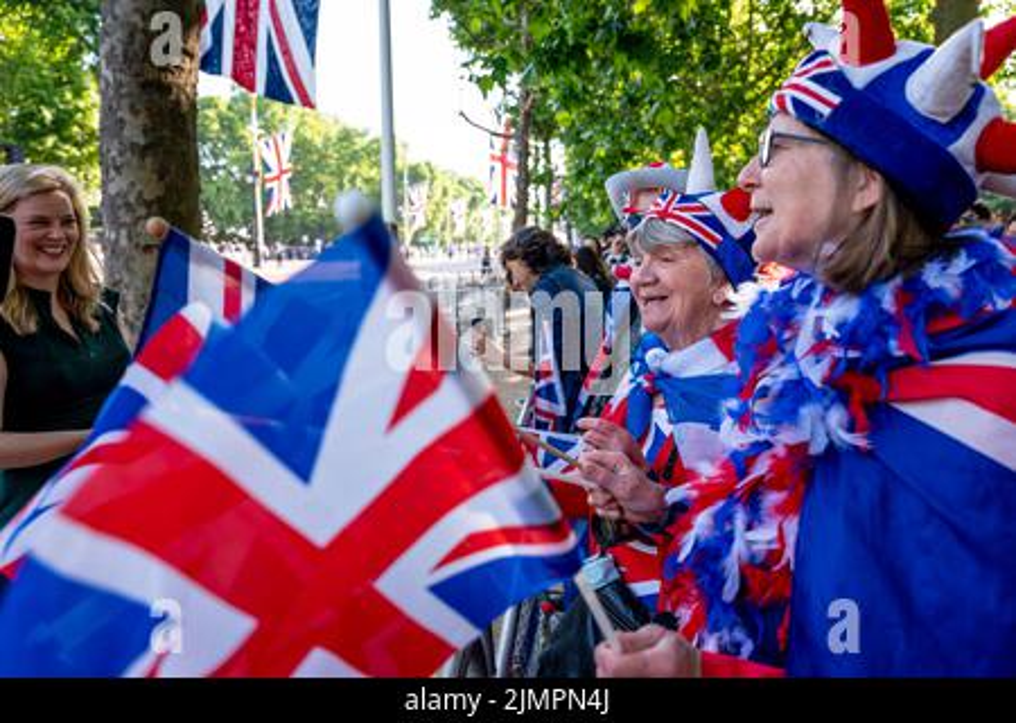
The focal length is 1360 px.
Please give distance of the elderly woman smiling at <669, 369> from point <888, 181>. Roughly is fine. It comes to 2 ft.
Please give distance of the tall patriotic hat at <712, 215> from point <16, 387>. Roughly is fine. It comes to 4 ft.
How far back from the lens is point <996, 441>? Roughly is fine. Estimated at 5 ft.
